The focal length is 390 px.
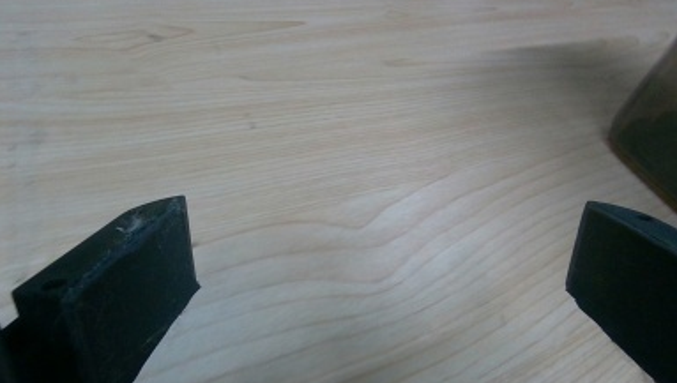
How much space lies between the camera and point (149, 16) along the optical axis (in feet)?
0.780

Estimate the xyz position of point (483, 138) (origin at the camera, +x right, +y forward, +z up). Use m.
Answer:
(0.081, 0.214, 0.030)

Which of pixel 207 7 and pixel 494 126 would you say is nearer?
pixel 494 126

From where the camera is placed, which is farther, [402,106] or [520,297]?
[402,106]

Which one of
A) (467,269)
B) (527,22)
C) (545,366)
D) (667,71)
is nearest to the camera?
(545,366)

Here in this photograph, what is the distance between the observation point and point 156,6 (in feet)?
0.808

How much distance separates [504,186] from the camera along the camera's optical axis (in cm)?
19.3

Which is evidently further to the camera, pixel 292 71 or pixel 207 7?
pixel 207 7

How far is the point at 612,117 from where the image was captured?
250 millimetres

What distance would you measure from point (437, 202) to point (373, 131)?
0.052m

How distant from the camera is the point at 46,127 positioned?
0.172m

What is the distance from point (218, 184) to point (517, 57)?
0.234 metres

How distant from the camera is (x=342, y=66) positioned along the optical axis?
0.775 feet

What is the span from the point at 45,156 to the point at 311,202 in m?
0.113

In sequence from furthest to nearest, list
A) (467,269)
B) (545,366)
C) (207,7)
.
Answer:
1. (207,7)
2. (467,269)
3. (545,366)

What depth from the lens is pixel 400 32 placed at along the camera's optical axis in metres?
0.274

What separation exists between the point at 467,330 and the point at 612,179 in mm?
138

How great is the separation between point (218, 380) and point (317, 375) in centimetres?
3.1

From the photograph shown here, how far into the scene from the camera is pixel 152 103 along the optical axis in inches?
7.53

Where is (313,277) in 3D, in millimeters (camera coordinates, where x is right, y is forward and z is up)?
(-9, 146, -33)

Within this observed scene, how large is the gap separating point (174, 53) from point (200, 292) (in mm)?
147

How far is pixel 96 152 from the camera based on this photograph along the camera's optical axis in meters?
0.167

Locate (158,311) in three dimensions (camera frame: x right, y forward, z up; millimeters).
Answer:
(-36, 76, -24)
